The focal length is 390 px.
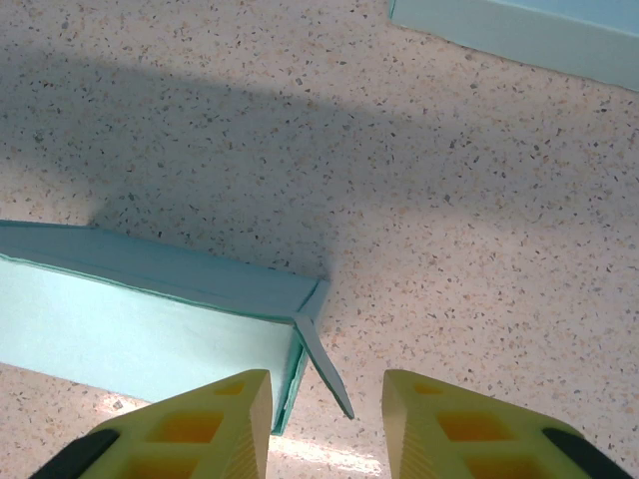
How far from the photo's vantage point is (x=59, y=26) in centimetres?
24.4

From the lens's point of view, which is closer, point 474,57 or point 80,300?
point 80,300

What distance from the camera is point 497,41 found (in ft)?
0.698

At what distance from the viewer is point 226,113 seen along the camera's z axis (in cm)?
23.6

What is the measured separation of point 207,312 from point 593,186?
0.730 feet

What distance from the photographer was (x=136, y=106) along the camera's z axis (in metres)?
0.240

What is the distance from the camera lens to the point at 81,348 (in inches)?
5.08

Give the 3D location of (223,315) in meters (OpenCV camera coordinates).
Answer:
(-0.030, 0.022, 0.121)

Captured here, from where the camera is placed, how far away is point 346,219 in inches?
9.05

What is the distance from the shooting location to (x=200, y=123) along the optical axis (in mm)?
237

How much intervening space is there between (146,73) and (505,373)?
0.280m

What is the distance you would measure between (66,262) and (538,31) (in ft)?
0.778

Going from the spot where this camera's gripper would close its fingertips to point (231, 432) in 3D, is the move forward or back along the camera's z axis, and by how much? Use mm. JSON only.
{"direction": "back", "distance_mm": 30}

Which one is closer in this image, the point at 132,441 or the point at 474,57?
the point at 132,441

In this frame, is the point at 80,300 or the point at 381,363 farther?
the point at 381,363

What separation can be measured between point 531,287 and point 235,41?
0.229 meters

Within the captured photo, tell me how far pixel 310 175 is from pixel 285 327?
0.423 feet

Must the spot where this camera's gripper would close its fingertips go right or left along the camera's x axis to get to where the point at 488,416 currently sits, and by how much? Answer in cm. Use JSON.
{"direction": "right", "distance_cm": 2.8}

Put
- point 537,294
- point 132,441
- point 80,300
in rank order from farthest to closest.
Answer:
point 537,294
point 80,300
point 132,441

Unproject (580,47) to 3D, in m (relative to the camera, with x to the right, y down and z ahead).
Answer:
(0.133, -0.101, 0.199)

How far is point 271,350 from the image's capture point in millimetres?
122

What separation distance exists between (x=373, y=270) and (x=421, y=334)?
0.046 meters

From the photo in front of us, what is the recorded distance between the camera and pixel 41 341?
0.131 metres

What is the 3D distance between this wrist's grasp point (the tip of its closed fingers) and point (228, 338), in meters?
0.043

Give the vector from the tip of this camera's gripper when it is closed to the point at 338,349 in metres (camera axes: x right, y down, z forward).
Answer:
(0.009, 0.027, 0.135)

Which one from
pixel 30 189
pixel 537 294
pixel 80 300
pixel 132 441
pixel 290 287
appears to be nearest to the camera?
pixel 132 441

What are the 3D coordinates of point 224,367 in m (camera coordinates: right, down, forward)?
(-0.031, 0.040, 0.125)
